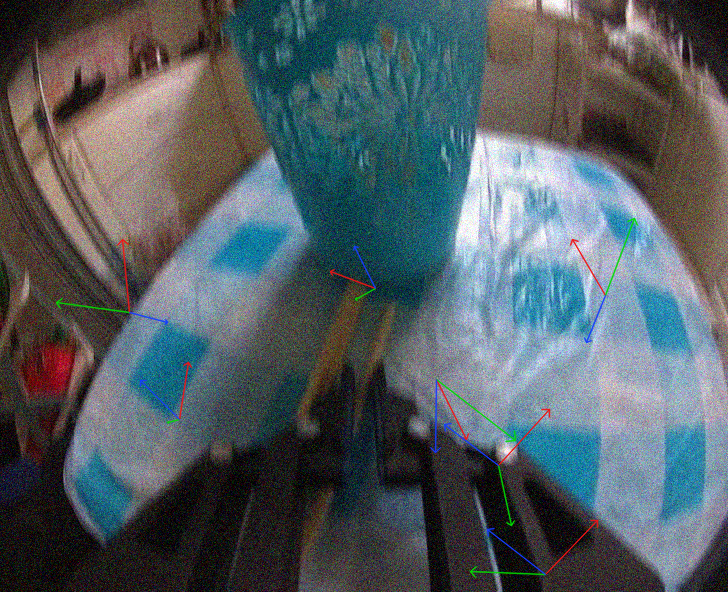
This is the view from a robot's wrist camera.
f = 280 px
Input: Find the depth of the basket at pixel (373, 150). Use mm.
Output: 95 millimetres.
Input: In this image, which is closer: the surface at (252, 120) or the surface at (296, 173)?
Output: The surface at (296, 173).
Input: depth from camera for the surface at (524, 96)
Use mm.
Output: 662 millimetres.
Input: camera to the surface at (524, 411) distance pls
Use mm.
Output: 107 millimetres.
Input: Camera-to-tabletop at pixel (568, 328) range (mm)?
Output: 129 millimetres.
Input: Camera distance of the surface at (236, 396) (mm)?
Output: 130 millimetres.
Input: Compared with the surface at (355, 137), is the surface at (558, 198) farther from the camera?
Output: Yes.
